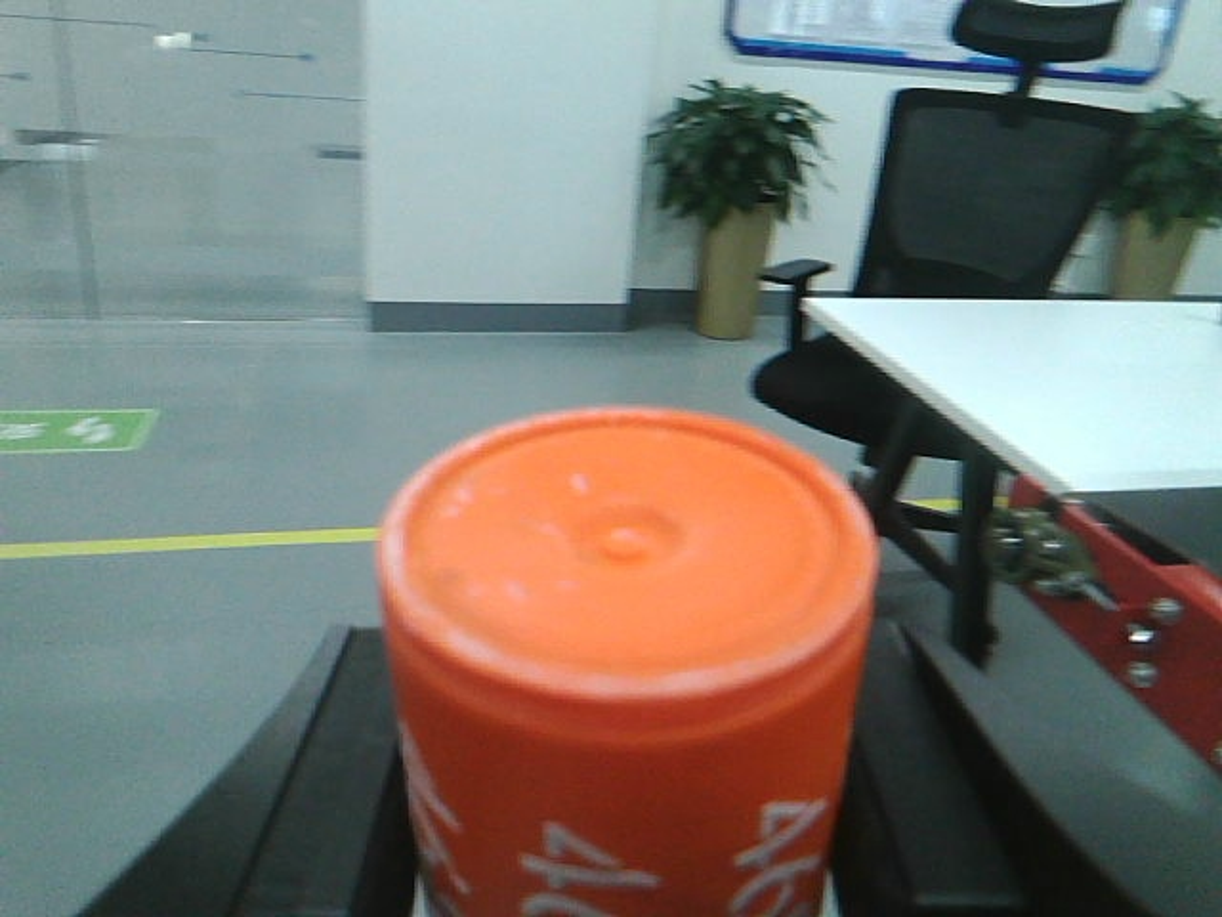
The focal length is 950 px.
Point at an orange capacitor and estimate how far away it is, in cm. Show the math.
Pixel: (629, 633)
Opposite edges: (390, 662), (863, 662)
Size in the image = 863 - 390 = 473 px
True size ≈ 4.0 cm
Distance = focal length * true size / size in the image = 950 * 4.0 / 473 = 8.0 cm
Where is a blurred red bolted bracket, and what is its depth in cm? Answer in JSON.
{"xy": [1127, 595], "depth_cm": 70.9}
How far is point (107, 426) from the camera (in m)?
2.534
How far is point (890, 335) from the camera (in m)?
1.422
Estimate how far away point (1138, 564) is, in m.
0.687
